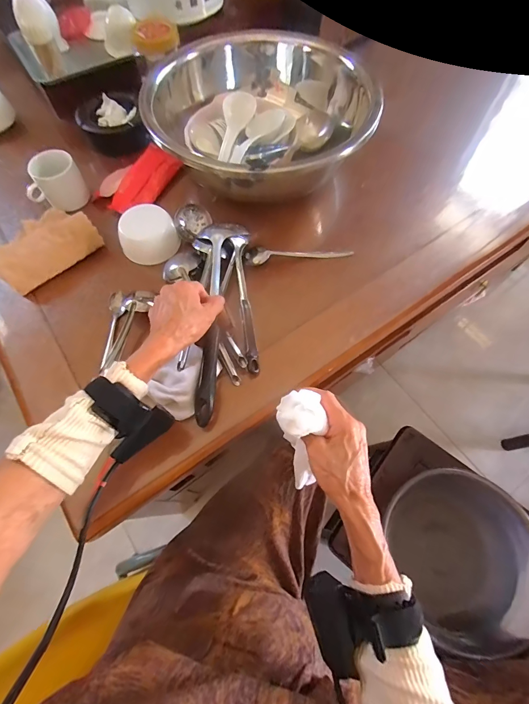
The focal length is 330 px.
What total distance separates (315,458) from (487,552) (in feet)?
1.397

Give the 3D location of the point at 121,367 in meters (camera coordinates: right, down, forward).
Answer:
(-0.143, 0.015, 0.335)

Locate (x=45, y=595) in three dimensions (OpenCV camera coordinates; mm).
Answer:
(-482, 537, 735)

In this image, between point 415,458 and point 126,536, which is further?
point 126,536

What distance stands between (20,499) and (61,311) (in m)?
0.313

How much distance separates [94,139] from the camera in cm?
68.3

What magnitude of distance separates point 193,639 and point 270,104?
78.7 centimetres

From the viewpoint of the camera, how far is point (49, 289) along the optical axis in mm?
518

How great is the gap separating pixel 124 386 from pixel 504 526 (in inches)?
23.36

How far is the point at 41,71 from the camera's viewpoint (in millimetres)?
621

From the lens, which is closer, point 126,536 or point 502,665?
point 502,665

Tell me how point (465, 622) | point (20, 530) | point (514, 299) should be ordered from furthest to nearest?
point (514, 299) → point (465, 622) → point (20, 530)

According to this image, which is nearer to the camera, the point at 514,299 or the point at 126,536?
the point at 126,536

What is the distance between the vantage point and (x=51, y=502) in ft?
0.963

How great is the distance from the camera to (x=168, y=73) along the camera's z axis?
21.29 inches

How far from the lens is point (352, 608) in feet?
0.949

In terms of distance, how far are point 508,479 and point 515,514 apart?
17.78 inches

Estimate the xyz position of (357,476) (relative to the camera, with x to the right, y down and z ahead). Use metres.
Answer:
(0.087, 0.117, 0.312)

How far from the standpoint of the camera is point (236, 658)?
0.314 metres

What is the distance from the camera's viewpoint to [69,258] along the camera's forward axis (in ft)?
1.702

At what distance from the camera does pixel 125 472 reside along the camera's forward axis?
0.426 m

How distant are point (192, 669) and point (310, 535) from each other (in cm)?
23.3

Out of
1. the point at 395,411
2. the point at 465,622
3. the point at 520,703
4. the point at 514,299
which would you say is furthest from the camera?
the point at 514,299
